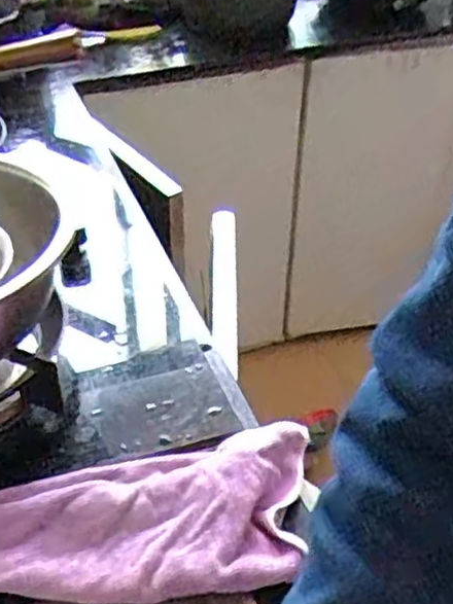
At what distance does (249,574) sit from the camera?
0.50 meters

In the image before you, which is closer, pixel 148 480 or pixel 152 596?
pixel 152 596

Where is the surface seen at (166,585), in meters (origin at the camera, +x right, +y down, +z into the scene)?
(-0.042, 0.197, 0.493)

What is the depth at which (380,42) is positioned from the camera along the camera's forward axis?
4.929 ft

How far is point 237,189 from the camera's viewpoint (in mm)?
1553

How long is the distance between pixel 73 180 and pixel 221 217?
1.751 feet

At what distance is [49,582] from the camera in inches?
19.40

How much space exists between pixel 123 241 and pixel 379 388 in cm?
145.2

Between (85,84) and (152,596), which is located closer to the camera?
(152,596)

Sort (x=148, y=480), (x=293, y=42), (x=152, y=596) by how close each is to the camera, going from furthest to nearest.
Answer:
(x=293, y=42) → (x=148, y=480) → (x=152, y=596)

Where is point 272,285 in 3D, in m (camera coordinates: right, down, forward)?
(0.113, -0.039, 1.836)

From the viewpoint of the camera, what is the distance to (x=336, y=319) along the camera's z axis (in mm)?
1803

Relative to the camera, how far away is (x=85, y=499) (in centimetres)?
54.2

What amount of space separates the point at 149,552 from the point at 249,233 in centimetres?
120.8

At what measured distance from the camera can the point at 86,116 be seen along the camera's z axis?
4.275ft

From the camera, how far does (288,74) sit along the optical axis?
1.48 metres

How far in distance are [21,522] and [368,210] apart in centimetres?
128.1

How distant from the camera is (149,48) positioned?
1.43 meters

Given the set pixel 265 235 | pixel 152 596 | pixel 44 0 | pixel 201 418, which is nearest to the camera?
pixel 152 596

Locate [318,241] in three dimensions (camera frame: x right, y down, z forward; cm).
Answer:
(20.4, -13.3, 165.6)

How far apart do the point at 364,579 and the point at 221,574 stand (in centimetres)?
20.5

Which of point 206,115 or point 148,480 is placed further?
point 206,115

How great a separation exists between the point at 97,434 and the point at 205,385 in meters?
0.11
